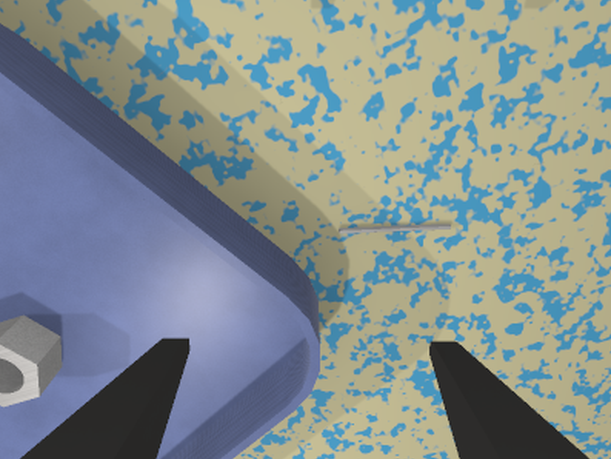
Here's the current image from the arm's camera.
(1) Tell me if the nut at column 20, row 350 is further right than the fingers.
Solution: no
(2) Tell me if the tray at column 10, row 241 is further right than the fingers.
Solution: no
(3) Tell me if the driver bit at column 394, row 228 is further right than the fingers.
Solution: yes
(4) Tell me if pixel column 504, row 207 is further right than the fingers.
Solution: yes
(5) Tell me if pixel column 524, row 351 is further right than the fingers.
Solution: yes
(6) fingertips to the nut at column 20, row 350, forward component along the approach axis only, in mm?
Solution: Looks like 72mm.
